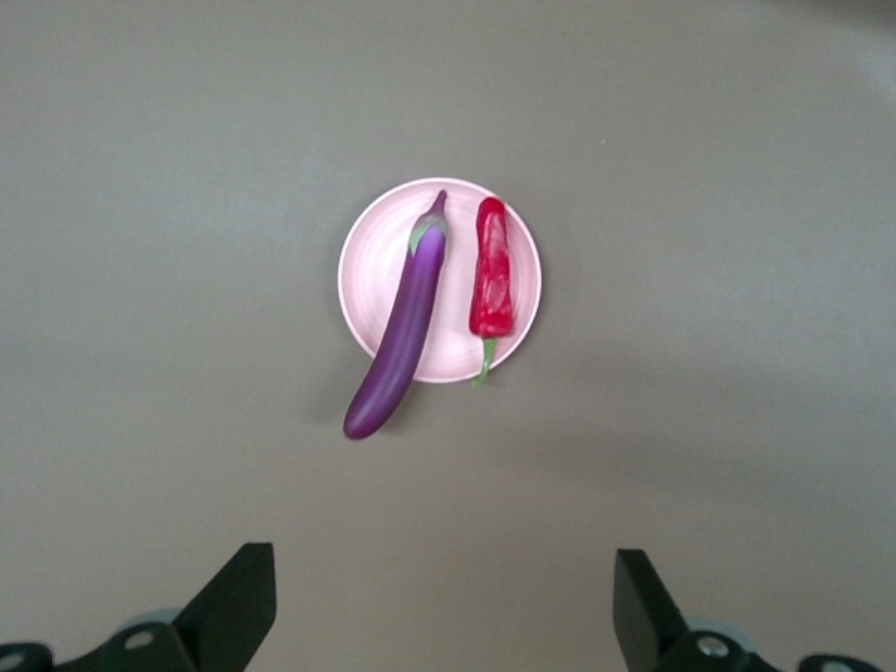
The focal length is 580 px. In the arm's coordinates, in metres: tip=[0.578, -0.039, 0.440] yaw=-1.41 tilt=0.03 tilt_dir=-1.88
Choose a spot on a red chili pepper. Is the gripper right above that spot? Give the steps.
Red chili pepper: pixel (492, 312)
Where the gripper would land: (461, 381)
Offset right in the image ≈ 0.031 m
Offset up in the image ≈ 0.072 m
Image right, in the arm's axes = (cos(yaw), sin(yaw)) = (cos(-1.41), sin(-1.41)) = (0.160, -0.987)
Image up, in the arm's axes = (-sin(yaw), cos(yaw)) = (0.987, 0.160)
Move = offset right × image right + offset up × image up = 0.031 × (0.160, -0.987) + 0.072 × (0.987, 0.160) = (0.076, -0.019) m
Target = tip + move = (0.578, -0.039) + (0.076, -0.019) = (0.654, -0.058) m
Distance to move = √(0.076² + (-0.019)²) = 0.078 m
Lined up (within 0.02 m)? 0.078 ≥ 0.02, so no
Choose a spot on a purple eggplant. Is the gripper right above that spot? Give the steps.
Purple eggplant: pixel (389, 379)
Where the gripper would land: (461, 381)
Offset right in the image ≈ -0.066 m
Offset up in the image ≈ 0.013 m
Image right, in the arm's axes = (cos(yaw), sin(yaw)) = (cos(-1.41), sin(-1.41)) = (0.160, -0.987)
Image up, in the arm's axes = (-sin(yaw), cos(yaw)) = (0.987, 0.160)
Move = offset right × image right + offset up × image up = -0.066 × (0.160, -0.987) + 0.013 × (0.987, 0.160) = (0.002, 0.067) m
Target = tip + move = (0.578, -0.039) + (0.002, 0.067) = (0.580, 0.028) m
Distance to move = √(0.002² + 0.067²) = 0.067 m
Lined up (within 0.02 m)? 0.067 ≥ 0.02, so no
